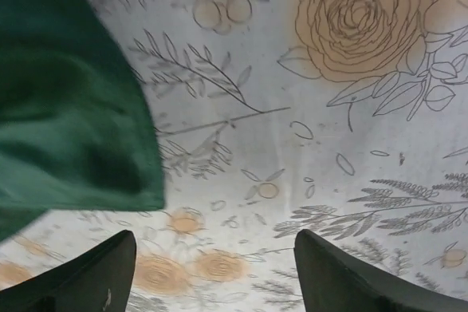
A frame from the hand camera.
Input: left or right for the dark green satin-like cloth napkin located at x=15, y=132
Output: Left.
Input: Robot self-check: advance 5 centimetres in gripper direction; still short of the dark green satin-like cloth napkin?
Output: No.
